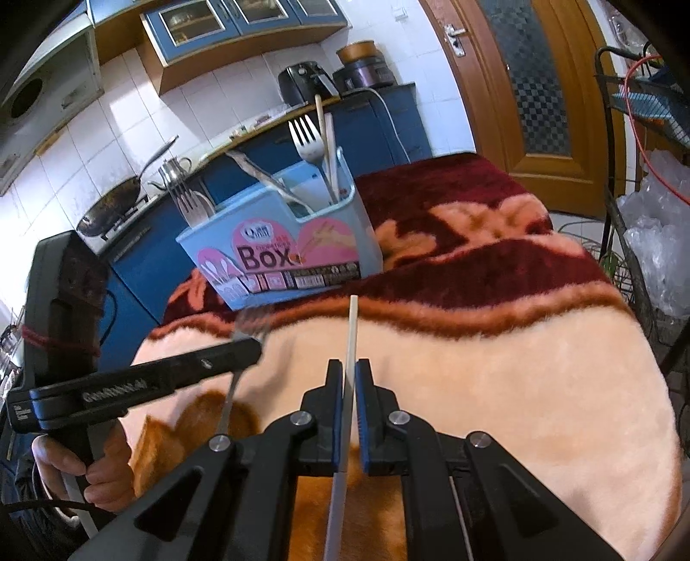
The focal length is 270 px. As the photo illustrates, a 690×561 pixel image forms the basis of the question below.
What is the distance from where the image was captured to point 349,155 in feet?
3.256

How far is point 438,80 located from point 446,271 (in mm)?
1438

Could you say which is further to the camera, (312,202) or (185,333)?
(185,333)

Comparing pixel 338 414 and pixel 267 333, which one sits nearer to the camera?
pixel 338 414

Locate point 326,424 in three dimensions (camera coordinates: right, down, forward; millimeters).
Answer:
(-6, 40, 77)

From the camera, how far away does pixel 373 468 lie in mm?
63

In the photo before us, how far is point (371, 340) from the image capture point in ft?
0.581

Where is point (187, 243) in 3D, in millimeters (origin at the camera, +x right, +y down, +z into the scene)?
(-164, -58, 234)

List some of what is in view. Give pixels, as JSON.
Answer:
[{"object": "wooden door", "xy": [525, 86]}, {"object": "white chopstick", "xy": [352, 327]}, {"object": "wok", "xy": [112, 202]}]

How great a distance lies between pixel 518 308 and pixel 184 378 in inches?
7.80

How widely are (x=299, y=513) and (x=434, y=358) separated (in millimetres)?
117

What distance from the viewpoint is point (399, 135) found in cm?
114.4

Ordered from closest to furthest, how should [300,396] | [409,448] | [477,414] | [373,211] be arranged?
[409,448] < [477,414] < [300,396] < [373,211]

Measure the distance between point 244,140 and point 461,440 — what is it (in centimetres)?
89.3

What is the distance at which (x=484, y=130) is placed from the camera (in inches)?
38.31

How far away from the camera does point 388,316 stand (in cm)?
18.6

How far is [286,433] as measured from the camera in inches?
2.71

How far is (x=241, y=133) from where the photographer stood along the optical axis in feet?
3.426
